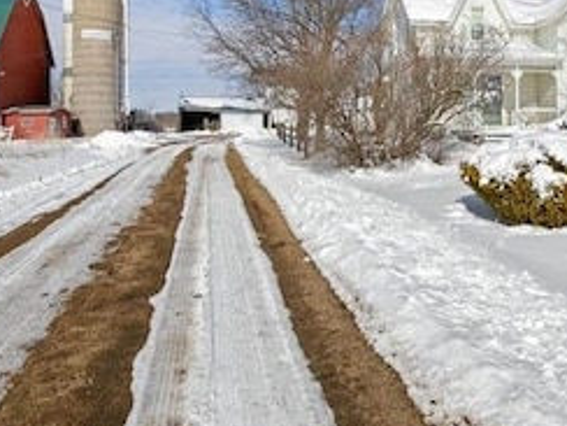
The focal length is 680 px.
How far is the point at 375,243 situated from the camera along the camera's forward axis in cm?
785

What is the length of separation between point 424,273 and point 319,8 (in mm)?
23810

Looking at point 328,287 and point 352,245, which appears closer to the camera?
point 328,287

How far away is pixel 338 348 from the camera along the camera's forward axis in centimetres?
483

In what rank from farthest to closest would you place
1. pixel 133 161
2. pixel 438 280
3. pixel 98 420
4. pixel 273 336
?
1. pixel 133 161
2. pixel 438 280
3. pixel 273 336
4. pixel 98 420

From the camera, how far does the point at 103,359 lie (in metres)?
4.76

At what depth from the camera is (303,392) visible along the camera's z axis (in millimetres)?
4099

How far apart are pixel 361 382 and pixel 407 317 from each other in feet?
3.51

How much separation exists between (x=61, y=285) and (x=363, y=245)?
3.07 meters

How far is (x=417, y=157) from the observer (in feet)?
58.6

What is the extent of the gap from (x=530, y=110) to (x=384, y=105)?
13685 millimetres

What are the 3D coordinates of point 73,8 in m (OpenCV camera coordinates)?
(-15.20, -15.20, 51.69)

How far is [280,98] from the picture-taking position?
25561mm

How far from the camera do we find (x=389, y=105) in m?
17.0

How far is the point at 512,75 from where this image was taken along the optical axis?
27.5 m

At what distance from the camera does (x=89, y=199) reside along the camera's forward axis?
13.5m

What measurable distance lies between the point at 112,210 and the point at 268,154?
1628 cm

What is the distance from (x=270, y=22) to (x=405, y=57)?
47.2 feet

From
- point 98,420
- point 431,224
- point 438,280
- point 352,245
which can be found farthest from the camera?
point 431,224

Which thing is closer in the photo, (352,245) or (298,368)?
(298,368)

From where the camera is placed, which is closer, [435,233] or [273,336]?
[273,336]

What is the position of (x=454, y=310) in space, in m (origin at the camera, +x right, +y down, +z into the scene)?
(1.34, 0.75, 5.27)

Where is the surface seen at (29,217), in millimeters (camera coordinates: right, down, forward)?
(-3844, 16, 11306)
